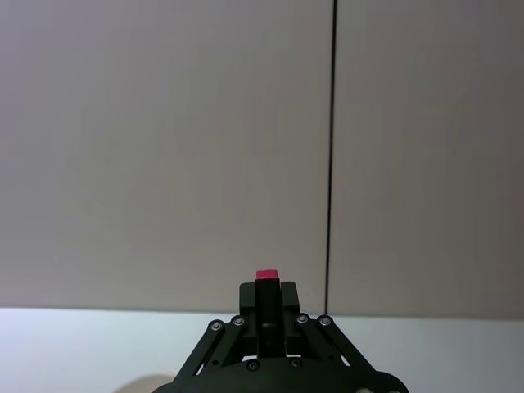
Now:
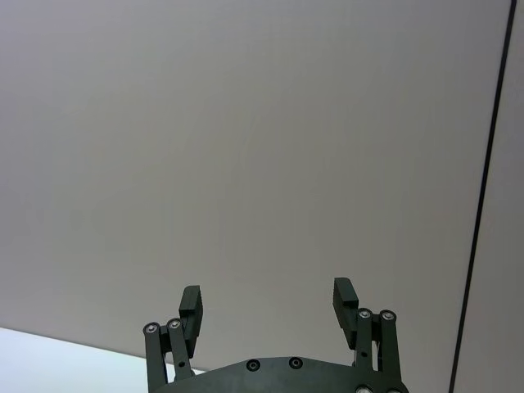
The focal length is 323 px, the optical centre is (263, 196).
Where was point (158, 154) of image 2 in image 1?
[17, 101]
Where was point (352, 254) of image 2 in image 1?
[222, 167]
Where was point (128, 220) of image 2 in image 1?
[12, 170]
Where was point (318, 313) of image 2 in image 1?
[206, 220]
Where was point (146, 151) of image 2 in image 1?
[3, 99]
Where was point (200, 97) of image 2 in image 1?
[39, 35]
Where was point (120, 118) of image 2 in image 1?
out of view
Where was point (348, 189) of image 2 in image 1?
[206, 111]
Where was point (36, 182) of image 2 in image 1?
out of view
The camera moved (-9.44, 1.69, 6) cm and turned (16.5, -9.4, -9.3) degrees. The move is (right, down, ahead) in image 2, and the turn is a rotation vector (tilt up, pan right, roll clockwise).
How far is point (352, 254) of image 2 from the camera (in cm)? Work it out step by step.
Match in image 1: (222, 167)
Lens distortion: small
With the camera's turn undone = (222, 167) rotated by (-16.5, 9.4, 9.3) degrees = (273, 259)
Shift in x = 273 - 352 = -79 px
Pixels from centre = 273 - 263 = 10 px
Depth = (focal length * move right - pixels from centre * move ahead) / shift = (323 * (-9.44) - 10 * 6) / (-79) = (-3049.12 - 60) / (-79) = -3109.12 / (-79) = 39.4 cm
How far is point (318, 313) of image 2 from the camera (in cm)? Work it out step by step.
Match in image 1: (206, 220)
Lens distortion: small
With the camera's turn undone = (206, 220) rotated by (-16.5, 9.4, 9.3) degrees = (247, 311)
Shift in x = 247 - 318 = -71 px
Pixels from centre = 247 - 263 = -16 px
Depth = (focal length * move right - pixels from centre * move ahead) / shift = (323 * (-9.44) - (-16) * 6) / (-71) = (-3049.12 - (-96)) / (-71) = -2953.12 / (-71) = 41.6 cm
